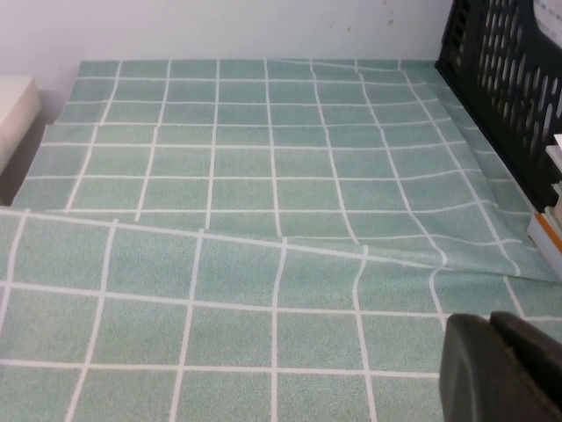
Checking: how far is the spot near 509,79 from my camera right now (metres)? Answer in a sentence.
The spot near 509,79 is at a depth of 0.447 m.
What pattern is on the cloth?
It has a grid of white lines forming large checks.
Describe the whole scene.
A green cloth with white lines covers most of the view, with nothing sitting in its middle. Pale objects are partly visible at the left and right edges, along with a dark perforated-looking surface at the upper right. A dark gripper part shows in the lower right corner.
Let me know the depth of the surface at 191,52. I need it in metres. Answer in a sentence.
The z-distance from the camera to the surface at 191,52 is 0.565 m.
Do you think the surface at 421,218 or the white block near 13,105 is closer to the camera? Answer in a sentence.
When the surface at 421,218 and the white block near 13,105 are compared by distance to the camera, the closer is the surface at 421,218.
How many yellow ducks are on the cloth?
There are zero yellow ducks on the cloth.
